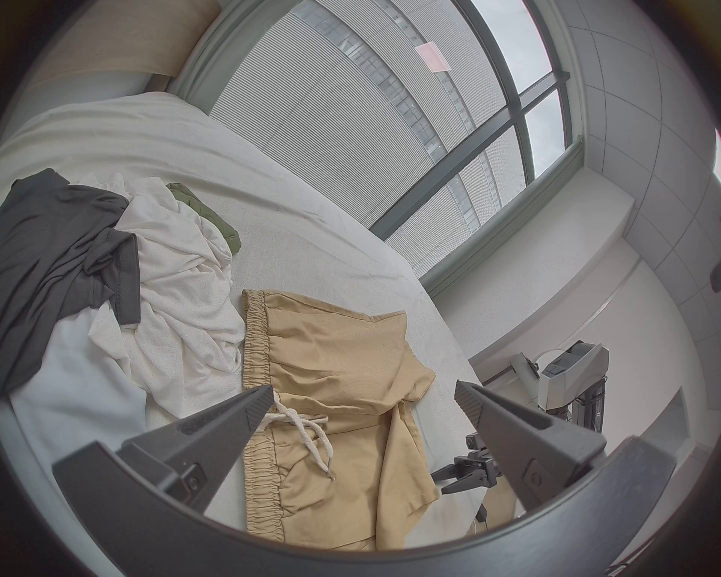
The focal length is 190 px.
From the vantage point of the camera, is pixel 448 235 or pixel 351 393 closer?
pixel 351 393

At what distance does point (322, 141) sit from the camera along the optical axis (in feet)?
3.095

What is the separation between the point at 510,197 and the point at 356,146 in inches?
64.60

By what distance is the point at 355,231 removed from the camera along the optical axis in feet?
3.230

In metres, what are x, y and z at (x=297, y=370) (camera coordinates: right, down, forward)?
(-0.073, 0.096, 0.215)

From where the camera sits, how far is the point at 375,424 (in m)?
0.266

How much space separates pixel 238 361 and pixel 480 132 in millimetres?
1855

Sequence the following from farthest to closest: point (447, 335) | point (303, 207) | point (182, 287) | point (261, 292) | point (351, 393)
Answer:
point (447, 335) > point (303, 207) > point (261, 292) > point (351, 393) > point (182, 287)

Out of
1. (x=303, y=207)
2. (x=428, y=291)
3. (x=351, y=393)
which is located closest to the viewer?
(x=351, y=393)

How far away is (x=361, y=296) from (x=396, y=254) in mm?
1053

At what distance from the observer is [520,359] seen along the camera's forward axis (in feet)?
5.614

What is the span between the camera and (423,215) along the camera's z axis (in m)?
1.447

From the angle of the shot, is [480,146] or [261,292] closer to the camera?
[261,292]

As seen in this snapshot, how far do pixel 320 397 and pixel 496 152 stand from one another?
77.22 inches

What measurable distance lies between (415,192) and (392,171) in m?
0.241

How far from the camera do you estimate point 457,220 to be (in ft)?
5.156

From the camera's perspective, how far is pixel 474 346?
5.790 feet

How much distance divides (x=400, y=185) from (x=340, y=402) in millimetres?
1459

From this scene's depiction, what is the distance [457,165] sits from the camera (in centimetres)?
116.2

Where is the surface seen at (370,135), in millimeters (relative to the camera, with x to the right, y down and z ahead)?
(70, -934, 993)

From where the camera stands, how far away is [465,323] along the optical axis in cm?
186.7

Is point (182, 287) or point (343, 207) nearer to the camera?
point (182, 287)

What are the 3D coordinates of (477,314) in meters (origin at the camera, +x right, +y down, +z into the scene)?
(1.225, 0.271, 1.815)
